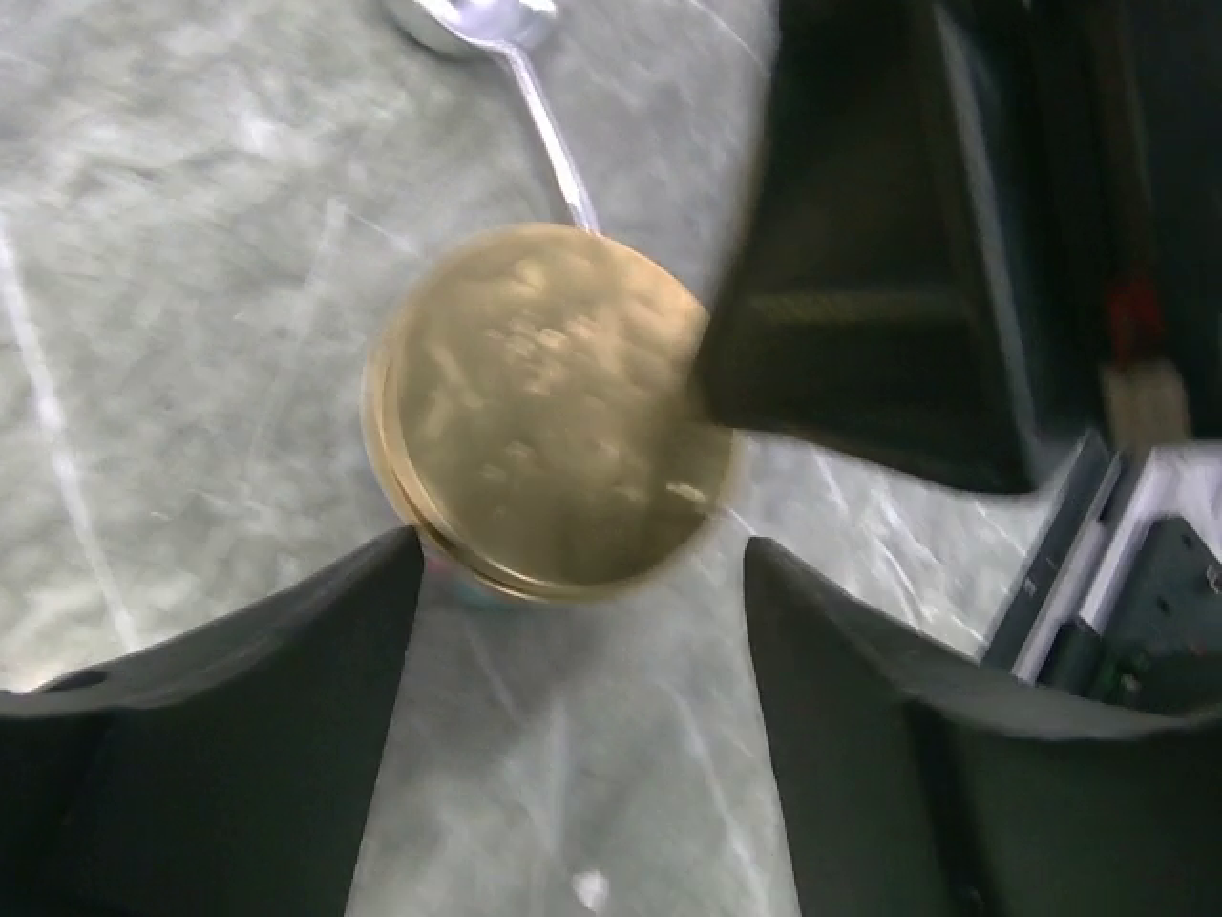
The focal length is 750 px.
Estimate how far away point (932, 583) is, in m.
0.281
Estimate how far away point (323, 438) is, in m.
0.204
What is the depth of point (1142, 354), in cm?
7.5
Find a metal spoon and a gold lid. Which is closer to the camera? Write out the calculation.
Metal spoon: pixel (503, 29), depth ≈ 23.5 cm
Gold lid: pixel (541, 434), depth ≈ 15.6 cm
Compare the depths: 15.6 < 23.5
Closer to the camera: gold lid
